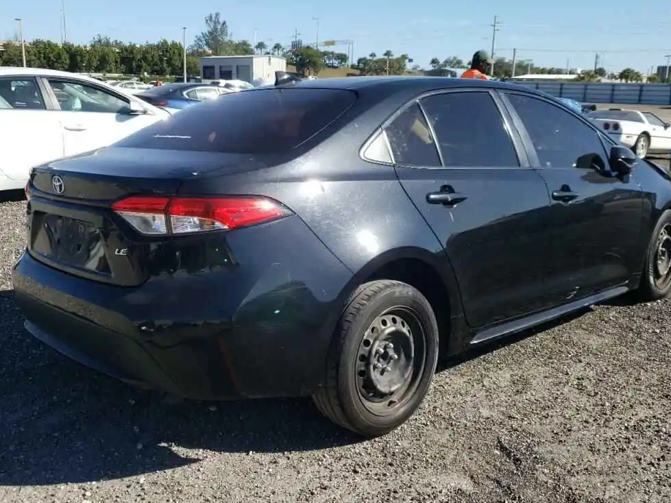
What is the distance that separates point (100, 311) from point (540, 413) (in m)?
2.15

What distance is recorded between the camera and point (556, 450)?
121 inches

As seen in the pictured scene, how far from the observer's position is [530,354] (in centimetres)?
419

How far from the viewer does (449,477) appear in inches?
112

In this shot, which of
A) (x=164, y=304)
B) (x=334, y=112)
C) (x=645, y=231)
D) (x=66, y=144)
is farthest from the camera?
(x=66, y=144)

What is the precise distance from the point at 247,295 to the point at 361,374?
71cm

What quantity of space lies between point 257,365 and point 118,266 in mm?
676

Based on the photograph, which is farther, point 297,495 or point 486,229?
point 486,229

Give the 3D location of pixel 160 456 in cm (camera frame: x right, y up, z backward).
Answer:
(-76, -88, -293)

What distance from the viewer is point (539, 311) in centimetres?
394

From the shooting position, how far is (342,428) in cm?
321

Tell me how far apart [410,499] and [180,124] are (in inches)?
85.0

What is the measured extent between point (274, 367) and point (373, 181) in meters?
0.93

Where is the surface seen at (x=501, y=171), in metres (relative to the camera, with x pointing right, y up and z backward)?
(0.88, 0.43, -3.69)

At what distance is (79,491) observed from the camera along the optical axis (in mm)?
2654

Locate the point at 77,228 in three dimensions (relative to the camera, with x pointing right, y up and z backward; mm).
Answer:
(-1114, 99, -2925)

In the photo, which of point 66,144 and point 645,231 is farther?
point 66,144

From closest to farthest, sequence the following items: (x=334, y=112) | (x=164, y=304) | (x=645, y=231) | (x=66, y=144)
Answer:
(x=164, y=304)
(x=334, y=112)
(x=645, y=231)
(x=66, y=144)

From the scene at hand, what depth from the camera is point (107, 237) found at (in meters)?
2.73

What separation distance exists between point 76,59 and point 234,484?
8080 centimetres

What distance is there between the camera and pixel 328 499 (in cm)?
269

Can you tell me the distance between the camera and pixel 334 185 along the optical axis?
114 inches

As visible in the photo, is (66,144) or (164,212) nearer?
(164,212)
